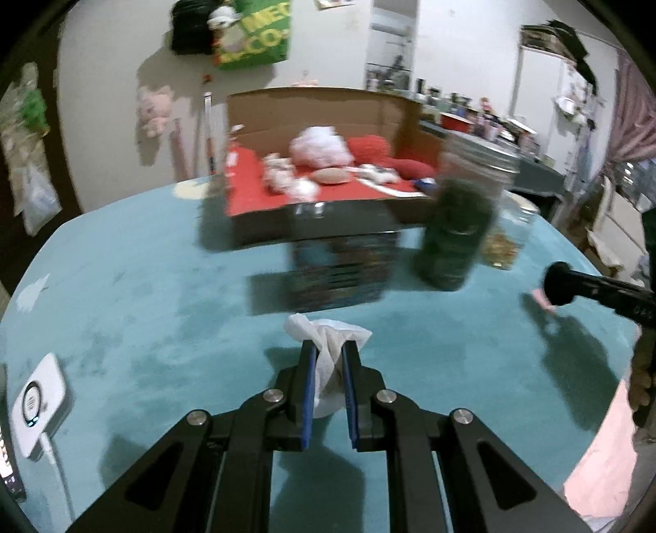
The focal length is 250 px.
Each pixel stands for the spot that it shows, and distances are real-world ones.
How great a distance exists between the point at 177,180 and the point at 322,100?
1.135 meters

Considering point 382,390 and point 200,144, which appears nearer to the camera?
point 382,390

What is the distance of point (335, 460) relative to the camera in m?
0.108

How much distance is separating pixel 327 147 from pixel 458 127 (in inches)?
39.78

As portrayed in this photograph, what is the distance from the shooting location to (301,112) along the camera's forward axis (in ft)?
1.186

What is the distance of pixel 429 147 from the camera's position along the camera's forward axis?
395mm

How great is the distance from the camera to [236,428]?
63 mm

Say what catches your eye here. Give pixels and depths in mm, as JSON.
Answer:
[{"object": "open cardboard box", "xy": [320, 111], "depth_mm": 368}, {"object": "crumpled white tissue", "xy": [328, 336], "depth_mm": 127}, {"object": "teal table", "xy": [144, 295], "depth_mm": 176}]

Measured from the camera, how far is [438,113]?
38.96 inches

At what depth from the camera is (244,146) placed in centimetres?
37.2

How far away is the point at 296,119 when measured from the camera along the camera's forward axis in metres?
0.368

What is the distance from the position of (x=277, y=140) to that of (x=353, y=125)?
0.476 feet

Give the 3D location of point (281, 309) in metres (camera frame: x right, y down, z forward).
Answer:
(-0.034, 0.018, 0.179)

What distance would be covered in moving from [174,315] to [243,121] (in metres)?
0.348

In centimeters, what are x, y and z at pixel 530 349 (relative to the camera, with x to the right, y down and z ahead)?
(17.2, 5.5, 15.8)

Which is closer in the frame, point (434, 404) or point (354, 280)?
point (434, 404)

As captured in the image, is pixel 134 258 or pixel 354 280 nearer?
pixel 354 280

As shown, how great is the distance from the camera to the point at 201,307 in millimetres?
174
